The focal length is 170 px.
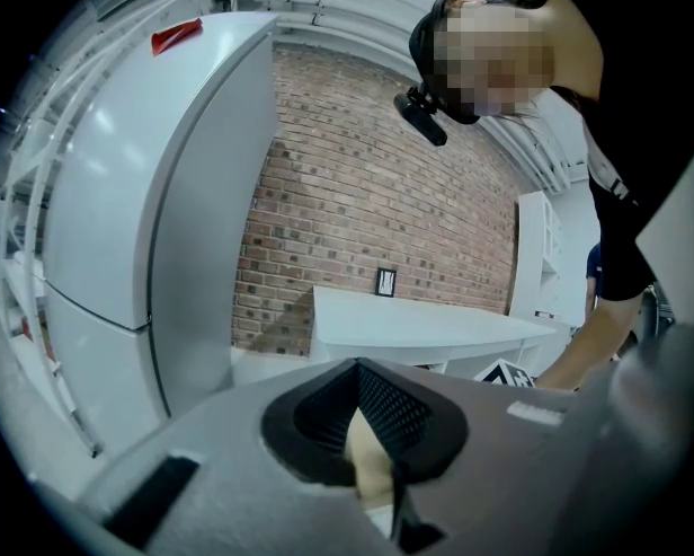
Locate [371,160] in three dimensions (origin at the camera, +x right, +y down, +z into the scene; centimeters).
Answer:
(13.3, -66.3, 83.8)

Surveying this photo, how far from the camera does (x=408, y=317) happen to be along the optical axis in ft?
1.691

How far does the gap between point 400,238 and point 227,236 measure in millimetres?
832

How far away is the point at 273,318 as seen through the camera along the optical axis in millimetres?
794

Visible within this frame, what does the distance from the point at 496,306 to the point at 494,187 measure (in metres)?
1.071

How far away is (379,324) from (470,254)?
1.104 metres

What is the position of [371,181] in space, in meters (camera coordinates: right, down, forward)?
(0.131, -0.534, 0.850)

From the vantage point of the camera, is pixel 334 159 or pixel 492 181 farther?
pixel 492 181

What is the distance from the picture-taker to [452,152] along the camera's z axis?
971mm

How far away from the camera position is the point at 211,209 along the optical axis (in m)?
0.377

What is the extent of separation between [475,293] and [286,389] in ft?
4.827

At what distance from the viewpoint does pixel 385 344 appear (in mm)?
281

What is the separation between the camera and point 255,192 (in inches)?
28.27

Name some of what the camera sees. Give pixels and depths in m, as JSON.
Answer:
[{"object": "small dark plaque", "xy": [384, 283], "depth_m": 0.893}, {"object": "brick wall", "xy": [359, 184], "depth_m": 0.836}]

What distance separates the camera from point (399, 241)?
3.015ft

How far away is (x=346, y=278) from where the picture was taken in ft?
2.838

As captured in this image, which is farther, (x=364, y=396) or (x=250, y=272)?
(x=250, y=272)

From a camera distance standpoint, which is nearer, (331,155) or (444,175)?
(331,155)
